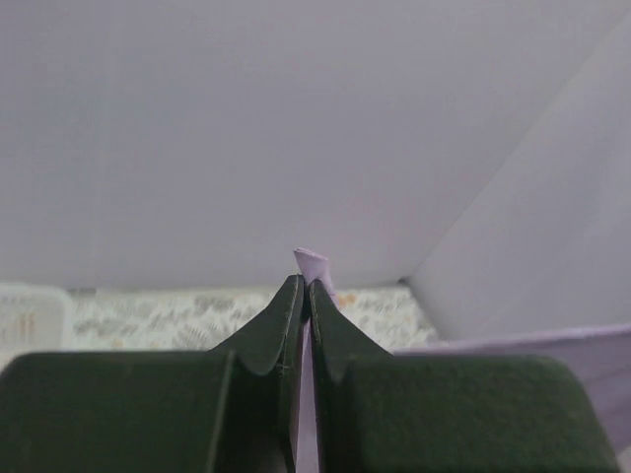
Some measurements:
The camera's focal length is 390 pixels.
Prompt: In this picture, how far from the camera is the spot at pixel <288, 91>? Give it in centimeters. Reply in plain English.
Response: The spot at pixel <288, 91> sits about 58.4 centimetres away.

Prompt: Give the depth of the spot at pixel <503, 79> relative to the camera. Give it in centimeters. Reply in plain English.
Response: The depth is 71.8 centimetres.

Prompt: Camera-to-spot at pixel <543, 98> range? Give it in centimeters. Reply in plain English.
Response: The spot at pixel <543, 98> sits about 78.9 centimetres away.

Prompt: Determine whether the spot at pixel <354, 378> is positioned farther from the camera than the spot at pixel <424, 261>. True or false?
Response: false

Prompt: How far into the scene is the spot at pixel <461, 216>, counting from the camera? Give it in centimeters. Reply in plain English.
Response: Close to 98.6 centimetres.

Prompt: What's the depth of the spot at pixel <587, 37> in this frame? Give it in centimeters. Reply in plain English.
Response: Estimated at 71.8 centimetres.

